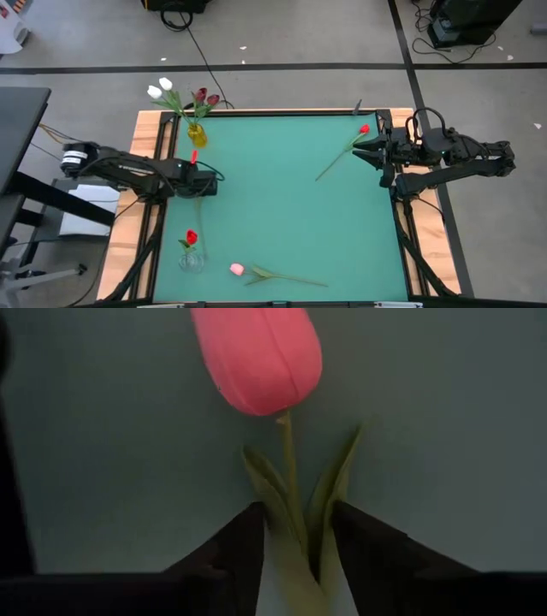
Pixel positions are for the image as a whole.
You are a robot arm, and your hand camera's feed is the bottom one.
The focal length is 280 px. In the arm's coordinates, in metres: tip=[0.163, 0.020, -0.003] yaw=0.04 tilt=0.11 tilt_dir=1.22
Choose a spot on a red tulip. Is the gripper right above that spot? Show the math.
Red tulip: at (258, 354)
Going straight down, the gripper lands at: (300, 512)
Error right in the image ≈ -0.016 m
Error up in the image ≈ 0.055 m
Image right, in the arm's axes = (cos(yaw), sin(yaw)) = (cos(0.04), sin(0.04)) = (0.999, 0.040)
Image up, in the arm's axes = (-sin(yaw), cos(yaw)) = (-0.040, 0.999)
Move = error right × image right + error up × image up = -0.016 × (0.999, 0.040) + 0.055 × (-0.040, 0.999) = (-0.018, 0.054) m
Target = tip + move = (0.163, 0.020) + (-0.018, 0.054) = (0.145, 0.074) m
Length of the move = √((-0.018)² + 0.054²) = 0.057 m
Lined up (within 0.02 m)? 0.057 ≥ 0.02, so no
